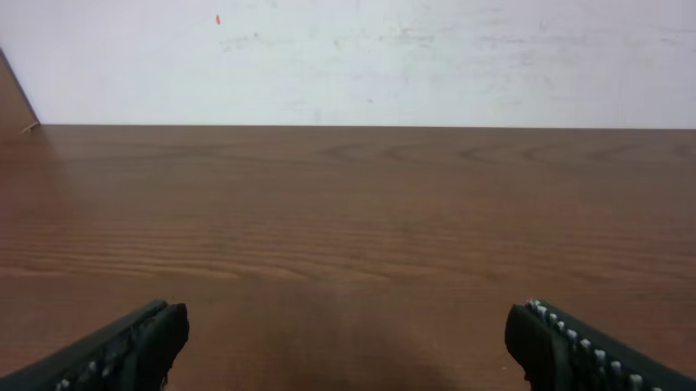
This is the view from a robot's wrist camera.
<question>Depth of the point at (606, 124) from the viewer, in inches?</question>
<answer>23.7 inches</answer>
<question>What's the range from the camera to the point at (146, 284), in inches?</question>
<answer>12.2 inches</answer>
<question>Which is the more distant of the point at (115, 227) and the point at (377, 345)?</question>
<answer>the point at (115, 227)</answer>
